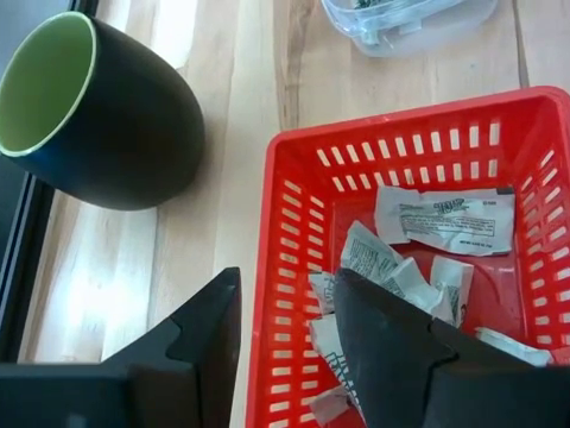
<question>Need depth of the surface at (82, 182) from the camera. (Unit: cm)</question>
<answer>20.1 centimeters</answer>
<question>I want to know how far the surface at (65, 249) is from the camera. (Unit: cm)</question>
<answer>30.4 centimeters</answer>
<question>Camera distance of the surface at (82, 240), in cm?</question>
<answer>29.8 centimeters</answer>
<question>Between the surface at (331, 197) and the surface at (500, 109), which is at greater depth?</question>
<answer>the surface at (331, 197)</answer>
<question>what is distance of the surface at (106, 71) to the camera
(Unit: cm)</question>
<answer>18.1 centimeters</answer>
